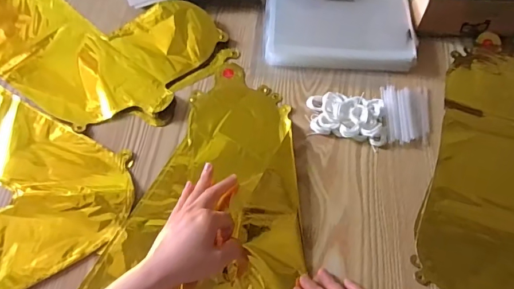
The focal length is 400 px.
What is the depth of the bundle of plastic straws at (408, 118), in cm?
53.7
